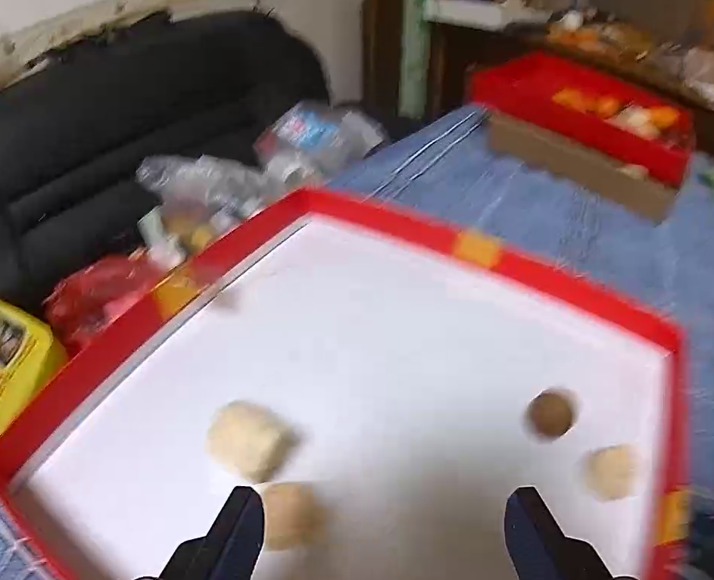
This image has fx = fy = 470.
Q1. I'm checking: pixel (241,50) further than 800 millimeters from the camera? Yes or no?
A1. Yes.

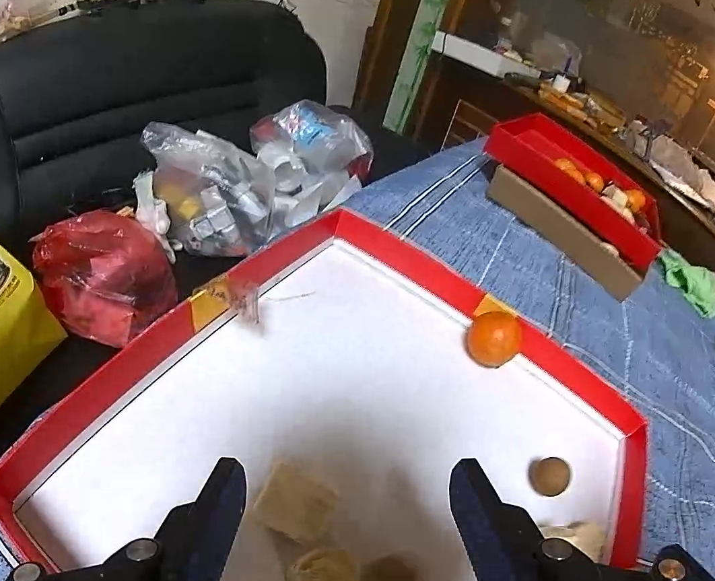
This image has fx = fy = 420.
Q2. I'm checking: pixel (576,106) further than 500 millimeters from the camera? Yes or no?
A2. Yes.

